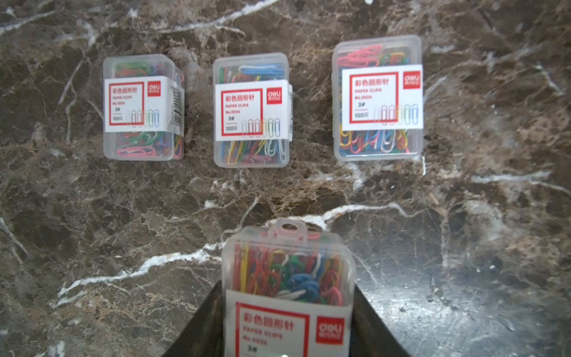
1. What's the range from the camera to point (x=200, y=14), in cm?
16.0 cm
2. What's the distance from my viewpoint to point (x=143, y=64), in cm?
14.0 cm
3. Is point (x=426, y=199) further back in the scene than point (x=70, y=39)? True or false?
false
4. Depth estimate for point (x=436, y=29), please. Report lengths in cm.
14.0 cm
